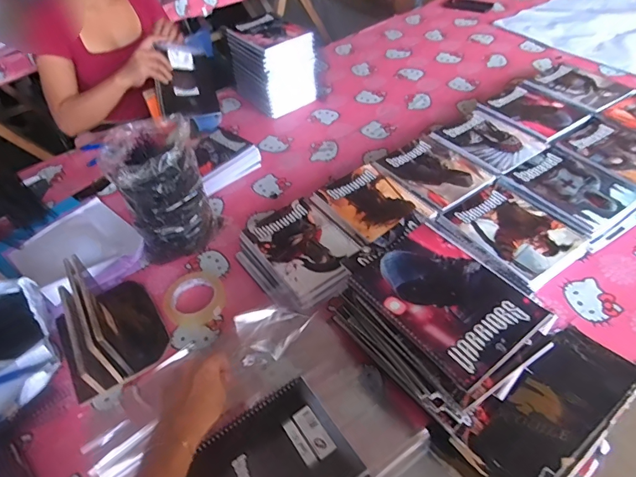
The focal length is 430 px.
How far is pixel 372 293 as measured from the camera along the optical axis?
0.549 m

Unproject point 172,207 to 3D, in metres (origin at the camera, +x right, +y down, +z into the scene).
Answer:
(-0.252, -0.053, 0.749)

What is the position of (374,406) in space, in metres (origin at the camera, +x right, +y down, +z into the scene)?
(0.084, 0.251, 0.645)

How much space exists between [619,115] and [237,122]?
0.964m

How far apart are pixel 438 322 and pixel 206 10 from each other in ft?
7.208

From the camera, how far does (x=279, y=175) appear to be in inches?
40.72

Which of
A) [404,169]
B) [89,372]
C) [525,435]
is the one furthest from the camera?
[404,169]

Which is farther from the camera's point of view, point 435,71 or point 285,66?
point 435,71

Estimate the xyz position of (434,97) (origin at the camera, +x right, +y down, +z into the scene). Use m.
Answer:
(0.328, -0.398, 1.216)

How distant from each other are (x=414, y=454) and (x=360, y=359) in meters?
0.153

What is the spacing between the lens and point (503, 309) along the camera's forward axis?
52.4 centimetres

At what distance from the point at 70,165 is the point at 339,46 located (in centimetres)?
93.8

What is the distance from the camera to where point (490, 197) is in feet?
2.785

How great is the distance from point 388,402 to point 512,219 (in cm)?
41.3

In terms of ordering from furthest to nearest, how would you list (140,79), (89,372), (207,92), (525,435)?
(207,92)
(140,79)
(89,372)
(525,435)

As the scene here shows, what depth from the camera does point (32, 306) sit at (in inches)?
29.06

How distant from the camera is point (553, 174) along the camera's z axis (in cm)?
88.7

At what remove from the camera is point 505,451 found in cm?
57.8

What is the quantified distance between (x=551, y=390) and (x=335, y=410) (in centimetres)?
31.6

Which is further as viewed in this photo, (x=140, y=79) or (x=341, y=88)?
(x=341, y=88)

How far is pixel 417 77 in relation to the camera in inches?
51.80

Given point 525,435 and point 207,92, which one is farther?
point 207,92

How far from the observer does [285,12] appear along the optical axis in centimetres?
257.9
